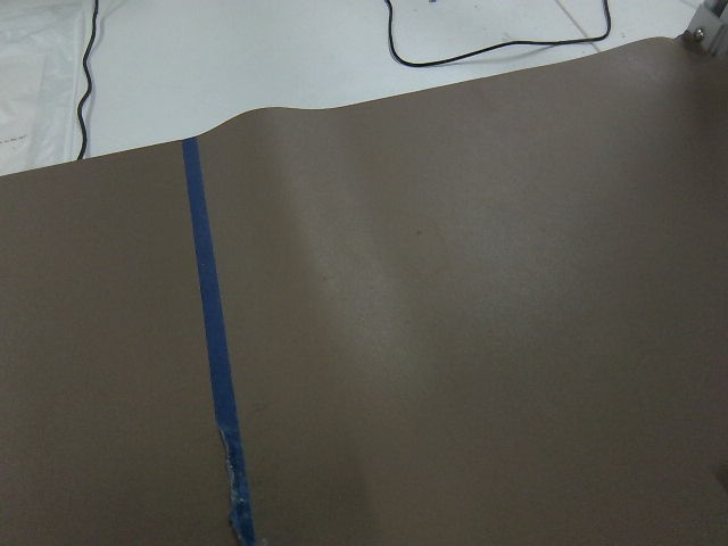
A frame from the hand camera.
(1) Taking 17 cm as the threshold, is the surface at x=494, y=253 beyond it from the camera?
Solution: Yes
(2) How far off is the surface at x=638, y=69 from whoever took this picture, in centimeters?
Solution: Maybe 37.7 cm.
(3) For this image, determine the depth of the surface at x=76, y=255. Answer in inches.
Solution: Somewhere near 11.9 in.
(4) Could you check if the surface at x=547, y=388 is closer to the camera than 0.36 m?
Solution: Yes
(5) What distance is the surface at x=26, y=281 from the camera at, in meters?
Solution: That's 0.293 m.
